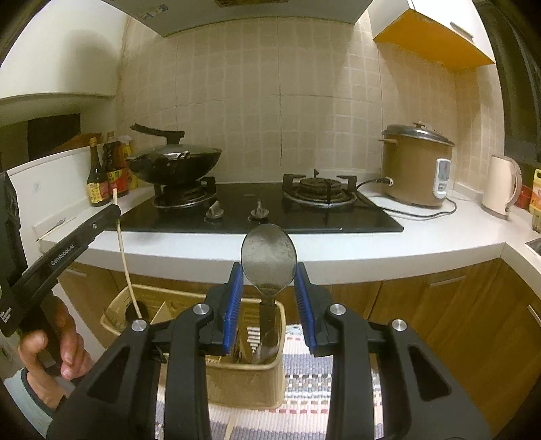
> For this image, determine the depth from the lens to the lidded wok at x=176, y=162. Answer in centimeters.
About 45.6cm
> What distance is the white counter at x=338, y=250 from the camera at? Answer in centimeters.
About 32.6cm
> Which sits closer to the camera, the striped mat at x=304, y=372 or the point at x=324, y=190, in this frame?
The striped mat at x=304, y=372
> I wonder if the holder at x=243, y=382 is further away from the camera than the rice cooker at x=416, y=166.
No
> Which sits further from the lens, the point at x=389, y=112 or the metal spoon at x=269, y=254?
The point at x=389, y=112
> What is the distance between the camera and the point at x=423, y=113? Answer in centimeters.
About 68.3cm
